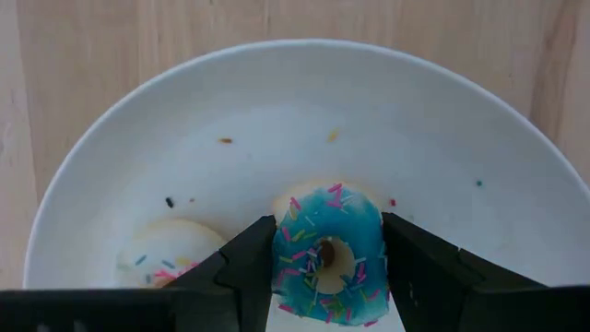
From the tips of the fingers, how far is it to the small blue sprinkled donut seen at (327, 251)? No need to be exact. Use a full sentence. -> The gap between the jaw tips and the small blue sprinkled donut seen at (327, 251) is about 2 cm.
How far across, left or right, is the small white-pink donut seen at (164, 261) from the jaws? No need to be exact. Use a full sentence. -> To line the gripper up with the small white-pink donut seen at (164, 261), it needs to move 5 cm to the left.
Report the depth value at the small white-pink donut seen at (164, 261). No need to be exact. Use a full sentence. -> The small white-pink donut seen at (164, 261) has a depth from the camera of 10 cm.
